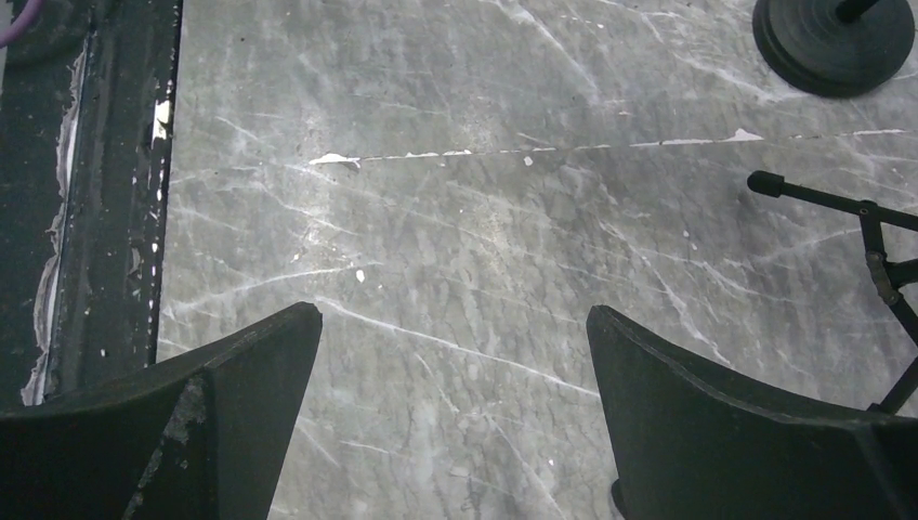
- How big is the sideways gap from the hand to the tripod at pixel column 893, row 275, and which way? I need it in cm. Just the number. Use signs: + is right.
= 27.3
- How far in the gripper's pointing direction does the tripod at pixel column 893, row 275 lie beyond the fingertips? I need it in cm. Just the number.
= 9.9
